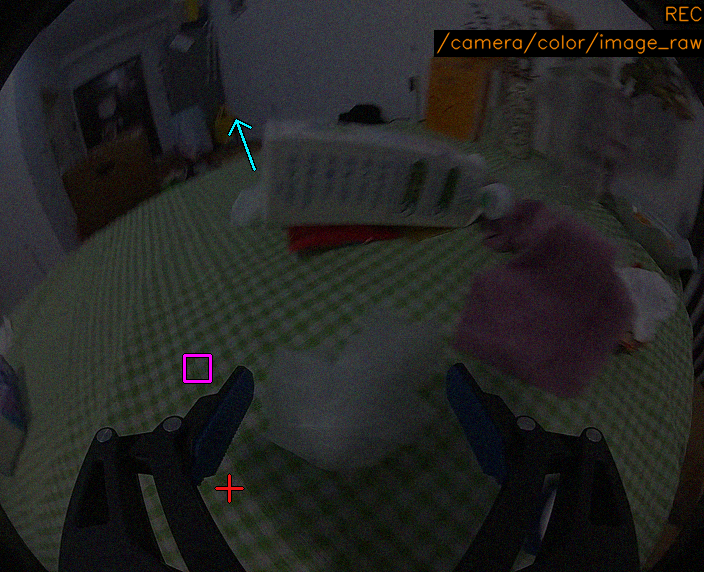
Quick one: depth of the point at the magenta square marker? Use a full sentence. By my estimate, the point at the magenta square marker is 154 millimeters from the camera.
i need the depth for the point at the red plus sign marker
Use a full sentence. The camera sees the point at the red plus sign marker at a depth of 104 millimeters.
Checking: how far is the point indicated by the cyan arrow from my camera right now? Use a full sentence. Measured from the camera, the point indicated by the cyan arrow is 1937 millimeters away.
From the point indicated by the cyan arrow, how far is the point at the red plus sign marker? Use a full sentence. distance from the point indicated by the cyan arrow to the point at the red plus sign marker is roughly 2667 millimeters
